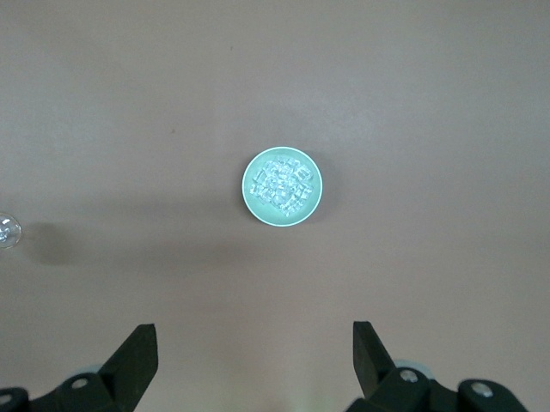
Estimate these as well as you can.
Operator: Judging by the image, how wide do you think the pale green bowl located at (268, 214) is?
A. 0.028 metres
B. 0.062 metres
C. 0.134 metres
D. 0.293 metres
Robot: C
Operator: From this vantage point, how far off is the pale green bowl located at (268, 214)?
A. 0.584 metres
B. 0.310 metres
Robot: A
